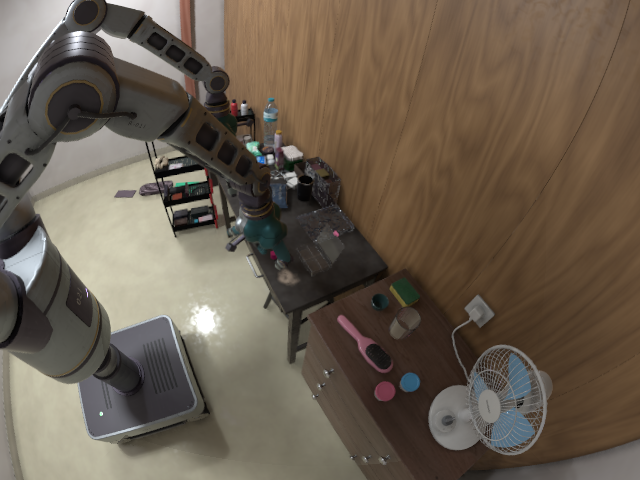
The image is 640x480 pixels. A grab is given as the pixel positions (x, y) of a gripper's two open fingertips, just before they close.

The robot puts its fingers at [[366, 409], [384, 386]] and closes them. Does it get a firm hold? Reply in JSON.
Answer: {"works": false, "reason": "finger_hits_object"}

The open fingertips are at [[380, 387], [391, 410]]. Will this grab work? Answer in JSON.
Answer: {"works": false, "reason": "finger_hits_object"}

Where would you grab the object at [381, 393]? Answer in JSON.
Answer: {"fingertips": [[375, 382], [389, 403]]}

